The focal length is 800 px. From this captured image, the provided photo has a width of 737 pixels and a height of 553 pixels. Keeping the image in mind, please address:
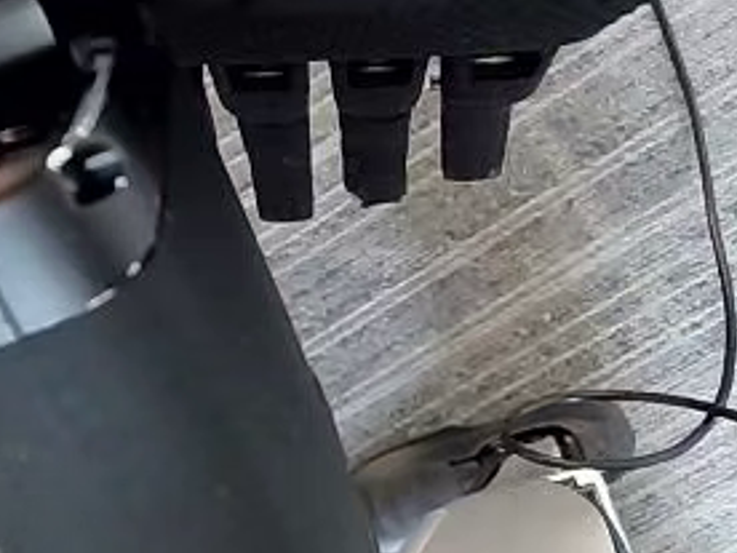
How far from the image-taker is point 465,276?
0.59 m

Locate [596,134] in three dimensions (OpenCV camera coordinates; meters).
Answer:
(0.156, -0.099, 0.579)

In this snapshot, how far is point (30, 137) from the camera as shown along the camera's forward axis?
64mm

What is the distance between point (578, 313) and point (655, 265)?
0.201ft

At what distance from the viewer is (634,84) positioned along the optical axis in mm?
576

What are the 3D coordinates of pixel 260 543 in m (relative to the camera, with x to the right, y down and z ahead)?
(-0.012, 0.029, 0.087)

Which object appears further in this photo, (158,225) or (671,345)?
(671,345)

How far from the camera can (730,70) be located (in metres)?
0.57

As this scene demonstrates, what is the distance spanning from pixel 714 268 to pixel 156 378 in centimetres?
57.3

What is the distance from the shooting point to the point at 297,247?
1.958 feet

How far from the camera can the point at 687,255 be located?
0.58 metres

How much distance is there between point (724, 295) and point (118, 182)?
22.98 inches

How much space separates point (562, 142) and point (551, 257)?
3.18 inches

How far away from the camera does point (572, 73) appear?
0.58 m

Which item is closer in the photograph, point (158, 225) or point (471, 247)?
point (158, 225)

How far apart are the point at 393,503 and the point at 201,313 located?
52.4 centimetres

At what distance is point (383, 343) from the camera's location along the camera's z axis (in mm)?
599

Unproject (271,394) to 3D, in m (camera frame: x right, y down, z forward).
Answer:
(-0.011, 0.013, 0.087)

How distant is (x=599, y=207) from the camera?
0.58 m
